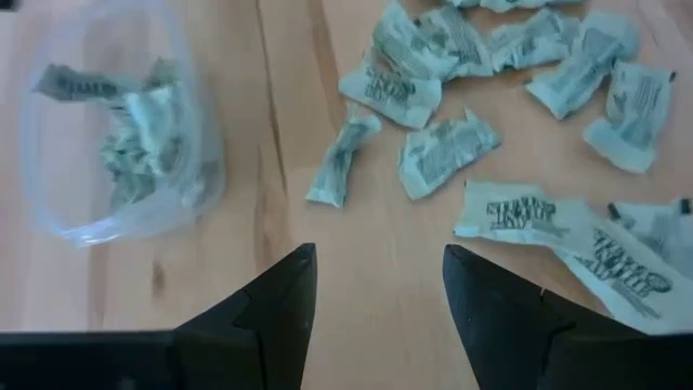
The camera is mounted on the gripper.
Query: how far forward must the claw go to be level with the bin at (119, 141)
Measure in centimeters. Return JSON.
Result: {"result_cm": 8.4}
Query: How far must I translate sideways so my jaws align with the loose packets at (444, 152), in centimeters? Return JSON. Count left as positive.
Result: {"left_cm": -3.7}
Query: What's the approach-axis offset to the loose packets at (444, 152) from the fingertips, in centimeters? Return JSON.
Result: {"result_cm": 7.8}
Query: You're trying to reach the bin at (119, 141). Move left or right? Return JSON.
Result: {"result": "left"}
